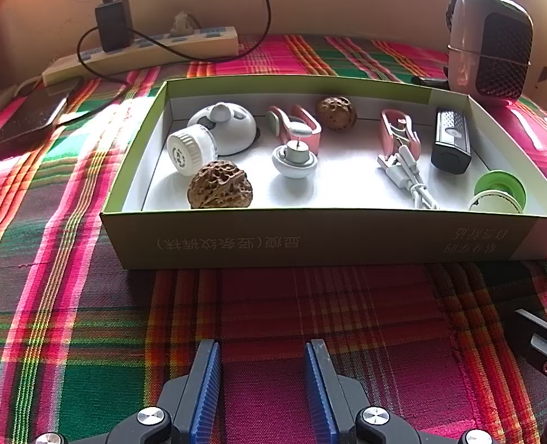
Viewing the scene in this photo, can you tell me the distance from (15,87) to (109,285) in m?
0.51

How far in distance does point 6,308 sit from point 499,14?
1.510ft

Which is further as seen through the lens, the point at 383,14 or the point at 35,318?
the point at 383,14

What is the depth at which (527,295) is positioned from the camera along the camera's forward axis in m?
0.14

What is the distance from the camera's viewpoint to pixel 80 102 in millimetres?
307

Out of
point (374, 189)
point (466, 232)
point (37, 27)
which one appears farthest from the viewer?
point (37, 27)

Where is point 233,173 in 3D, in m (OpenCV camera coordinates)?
(-0.018, -0.023, 0.161)

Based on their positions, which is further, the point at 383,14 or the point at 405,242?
the point at 383,14

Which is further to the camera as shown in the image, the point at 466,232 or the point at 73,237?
the point at 73,237

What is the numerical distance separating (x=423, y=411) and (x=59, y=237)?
0.647 ft

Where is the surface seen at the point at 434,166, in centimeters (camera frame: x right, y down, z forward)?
(10.8, -4.0, 21.3)

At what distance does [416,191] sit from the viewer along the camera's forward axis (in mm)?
189

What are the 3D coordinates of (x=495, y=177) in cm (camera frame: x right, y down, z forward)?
(12.6, -2.9, 16.8)

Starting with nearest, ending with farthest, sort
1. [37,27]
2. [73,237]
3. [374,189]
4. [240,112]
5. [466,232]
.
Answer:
[466,232] → [73,237] → [374,189] → [240,112] → [37,27]

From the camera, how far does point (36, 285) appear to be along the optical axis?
0.14 metres

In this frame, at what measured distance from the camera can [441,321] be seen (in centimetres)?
13.5

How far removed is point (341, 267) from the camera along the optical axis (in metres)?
0.15

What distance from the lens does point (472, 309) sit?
139 millimetres

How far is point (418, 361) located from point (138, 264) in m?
0.13

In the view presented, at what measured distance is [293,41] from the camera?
45.2cm

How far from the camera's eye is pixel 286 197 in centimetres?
18.8

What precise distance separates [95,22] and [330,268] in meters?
0.51

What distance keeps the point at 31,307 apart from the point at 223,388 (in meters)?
0.10
